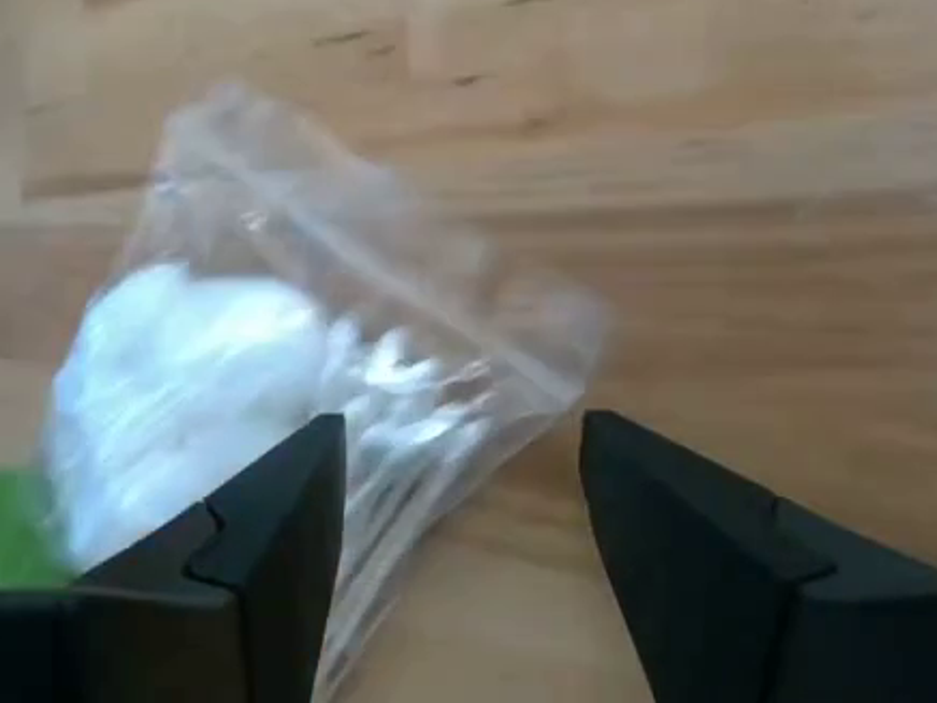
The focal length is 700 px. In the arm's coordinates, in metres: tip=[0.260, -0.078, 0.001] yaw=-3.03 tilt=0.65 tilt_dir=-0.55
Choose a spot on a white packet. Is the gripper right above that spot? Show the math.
White packet: at (224, 394)
Where the gripper would land: (527, 420)
Gap right in the image ≈ -0.056 m
Gap up in the image ≈ 0.003 m
Image right, in the arm's axes = (cos(yaw), sin(yaw)) = (cos(-3.03), sin(-3.03)) = (-0.994, -0.111)
Image up, in the arm's axes = (-sin(yaw), cos(yaw)) = (0.111, -0.994)
Move = gap right * image right + gap up * image up = -0.056 * (-0.994, -0.111) + 0.003 * (0.111, -0.994) = (0.056, 0.003) m
Target = tip + move = (0.260, -0.078) + (0.056, 0.003) = (0.316, -0.075) m
Length of the move = sqrt(0.056^2 + 0.003^2) = 0.056 m
Lined up (within 0.02 m)? 0.056 >= 0.02, so no
